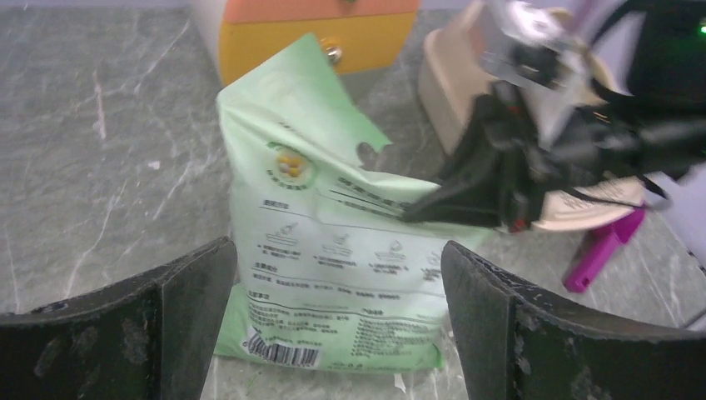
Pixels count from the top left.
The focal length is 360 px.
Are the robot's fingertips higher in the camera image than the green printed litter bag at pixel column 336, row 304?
Yes.
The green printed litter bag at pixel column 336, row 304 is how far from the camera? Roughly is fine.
287 mm.
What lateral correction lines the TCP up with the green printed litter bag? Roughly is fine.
7 mm left.
